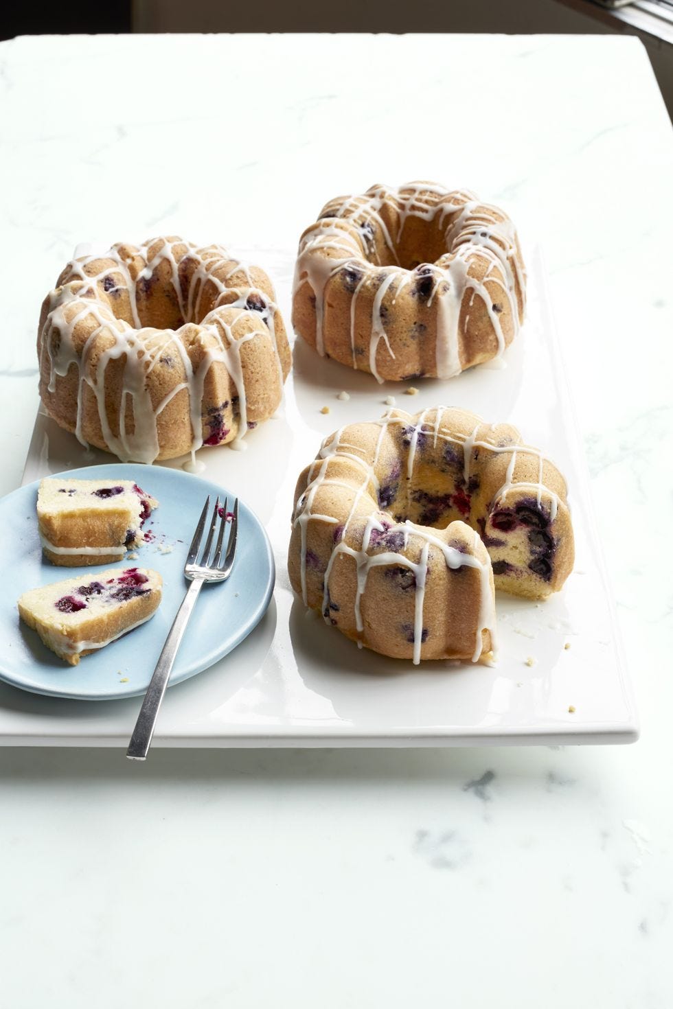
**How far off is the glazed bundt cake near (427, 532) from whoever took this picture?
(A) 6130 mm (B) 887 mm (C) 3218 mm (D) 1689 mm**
B

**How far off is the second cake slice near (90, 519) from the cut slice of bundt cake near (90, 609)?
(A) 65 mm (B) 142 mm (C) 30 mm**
A

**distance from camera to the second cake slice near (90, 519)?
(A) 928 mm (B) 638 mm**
A

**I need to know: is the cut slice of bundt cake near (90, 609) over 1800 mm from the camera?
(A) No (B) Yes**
A

